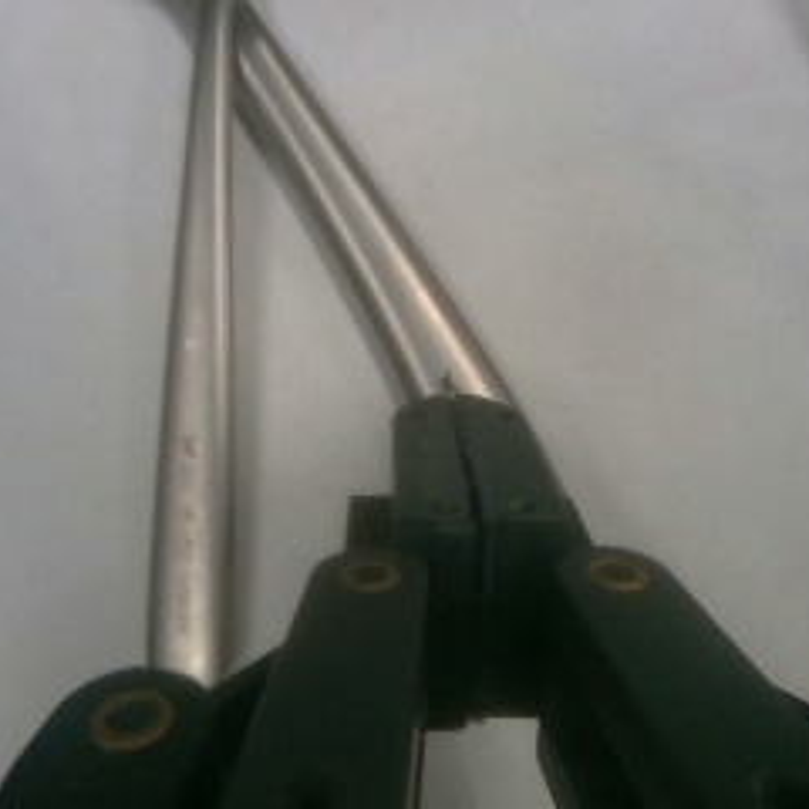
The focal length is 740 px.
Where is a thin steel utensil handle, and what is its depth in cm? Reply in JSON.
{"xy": [190, 530], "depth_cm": 10.9}
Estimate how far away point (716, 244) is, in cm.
12.7
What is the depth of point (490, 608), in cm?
7.4
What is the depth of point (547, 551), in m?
0.072
